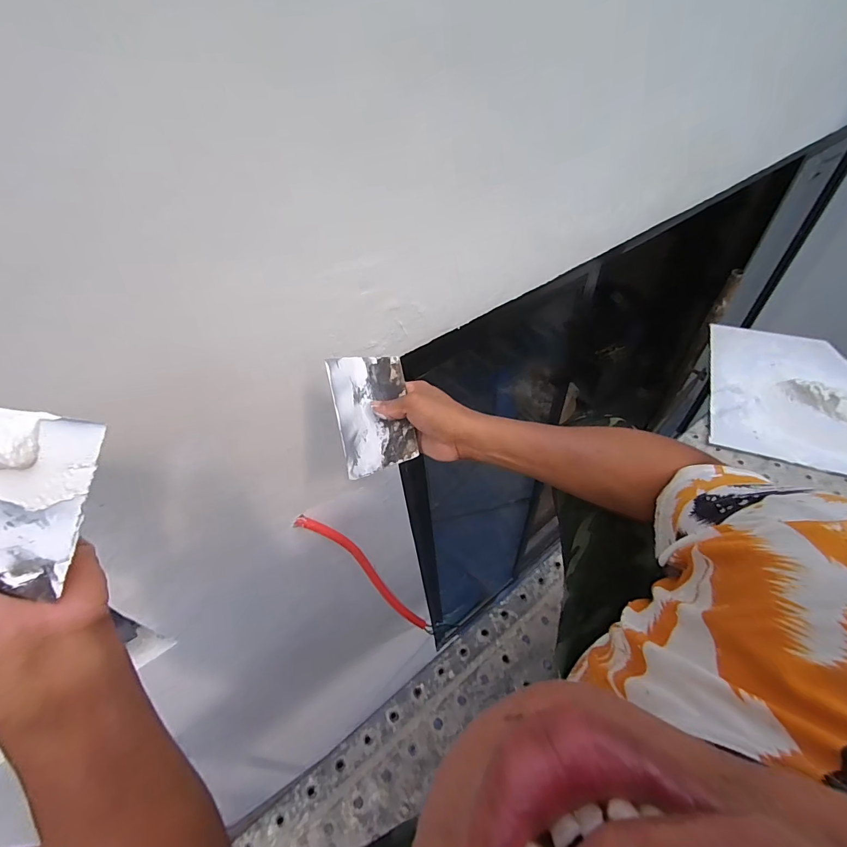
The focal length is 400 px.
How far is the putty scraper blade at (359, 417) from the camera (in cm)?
47.5
